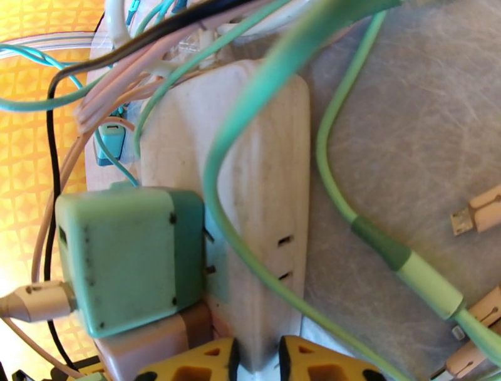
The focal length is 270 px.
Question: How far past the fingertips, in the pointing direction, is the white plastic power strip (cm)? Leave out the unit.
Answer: 1.5

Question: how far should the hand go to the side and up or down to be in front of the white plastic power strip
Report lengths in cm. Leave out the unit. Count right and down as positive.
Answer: 0.0, -5.7

